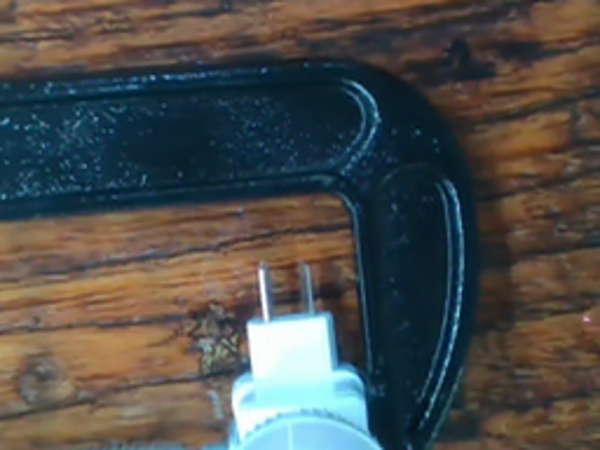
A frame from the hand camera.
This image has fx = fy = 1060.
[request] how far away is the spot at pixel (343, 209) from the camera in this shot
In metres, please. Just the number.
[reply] 0.353
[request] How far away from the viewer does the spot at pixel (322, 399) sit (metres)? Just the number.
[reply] 0.319
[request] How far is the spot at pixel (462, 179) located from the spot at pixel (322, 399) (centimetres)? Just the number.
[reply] 8.4
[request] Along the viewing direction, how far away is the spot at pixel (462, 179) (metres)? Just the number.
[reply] 0.340
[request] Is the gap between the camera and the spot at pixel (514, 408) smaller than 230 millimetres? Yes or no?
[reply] No
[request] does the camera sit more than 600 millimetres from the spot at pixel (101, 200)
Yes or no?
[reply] No
